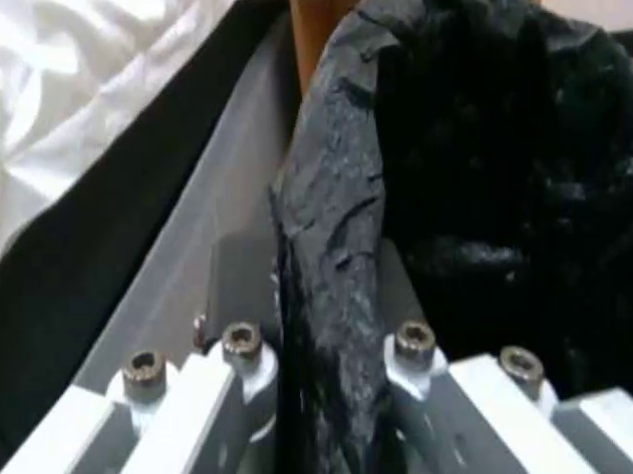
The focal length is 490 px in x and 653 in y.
what depth is the point at x=490, y=392 at
Answer in a sentence.
Answer: The camera's distance to the point at x=490, y=392 comes out to 8.3 cm.
what depth is the point at x=271, y=285 at
Answer in a sentence.
Answer: The camera's distance to the point at x=271, y=285 comes out to 10.8 cm.
what depth is the point at x=573, y=465 at
Answer in a sentence.
Answer: The camera's distance to the point at x=573, y=465 comes out to 7.2 cm.
what depth is the point at x=425, y=375 at
Answer in a sentence.
Answer: The camera's distance to the point at x=425, y=375 comes out to 9.4 cm.
what depth is the point at x=235, y=125 at
Answer in a sentence.
Answer: The camera's distance to the point at x=235, y=125 comes out to 81.1 cm.
what depth is the point at x=632, y=83 at
Answer in a sentence.
Answer: The camera's distance to the point at x=632, y=83 comes out to 18.5 cm.
In this picture, how far from the camera is the point at x=611, y=5? Answer in a sentence.
Answer: Seen from the camera, the point at x=611, y=5 lies at a depth of 108.2 cm.
